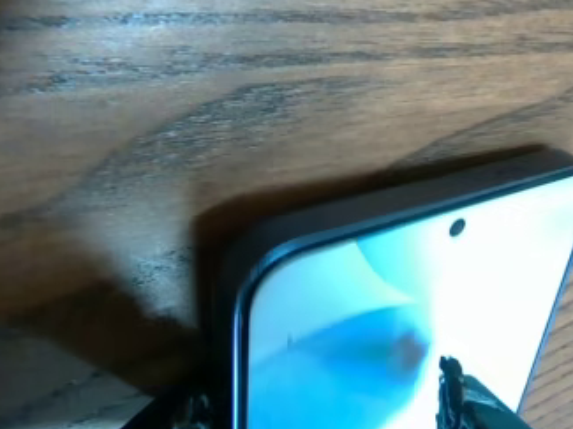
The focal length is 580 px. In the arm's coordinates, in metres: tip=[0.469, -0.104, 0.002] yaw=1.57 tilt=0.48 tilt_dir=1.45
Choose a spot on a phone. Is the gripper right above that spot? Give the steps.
Phone: at (409, 274)
Where the gripper would land: (325, 397)
Offset right in the picture ≈ 0.014 m
Offset up in the picture ≈ 0.022 m
Picture right, in the arm's axes = (cos(yaw), sin(yaw)) = (cos(1.57), sin(1.57)) = (0.001, 1.000)
Picture up, in the arm's axes = (-sin(yaw), cos(yaw)) = (-1.000, 0.001)
Move = offset right × picture right + offset up × picture up = 0.014 × (0.001, 1.000) + 0.022 × (-1.000, 0.001) = (-0.022, 0.014) m
Goal = tip + move = (0.469, -0.104) + (-0.022, 0.014) = (0.447, -0.090) m
Length of the move = √((-0.022)² + 0.014²) = 0.026 m
Lined up (within 0.02 m)? 0.026 ≥ 0.02, so no
